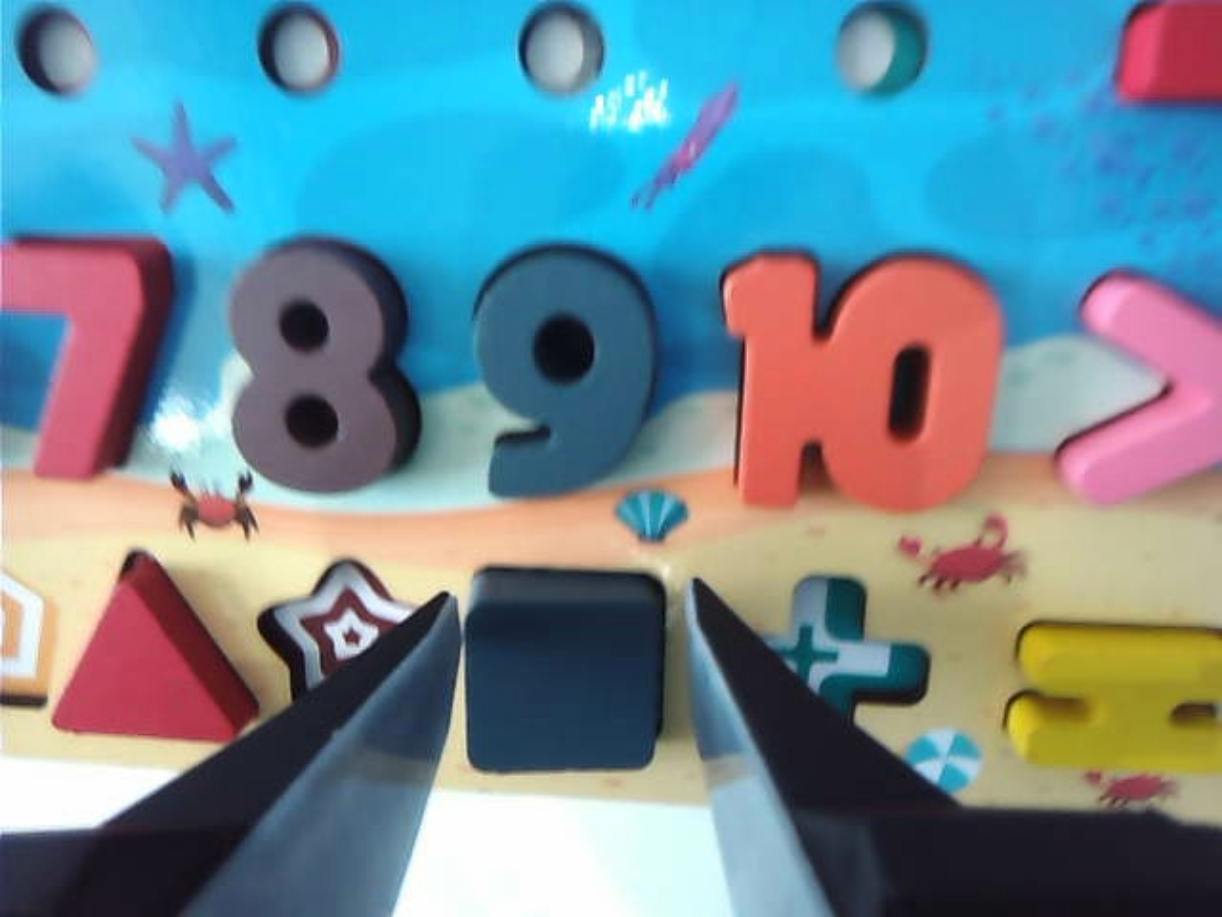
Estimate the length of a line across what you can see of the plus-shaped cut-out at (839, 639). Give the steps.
Actual size ≈ 2.7 cm
Edge pixels: (795, 592), (901, 704)
Apparent size = √((901 - 795)² + (704 - 592)²) = 154 px
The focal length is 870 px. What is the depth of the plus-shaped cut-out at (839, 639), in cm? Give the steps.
Depth = focal length · actual size / apparent size = 870 · 2.7 / 154 = 15.3 cm
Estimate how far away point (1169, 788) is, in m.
0.147
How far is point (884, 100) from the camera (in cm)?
11.9
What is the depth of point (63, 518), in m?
0.149
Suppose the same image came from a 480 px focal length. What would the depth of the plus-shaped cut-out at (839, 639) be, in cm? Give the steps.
Depth = focal length · actual size / apparent size = 480 · 2.7 / 154 = 8.4 cm
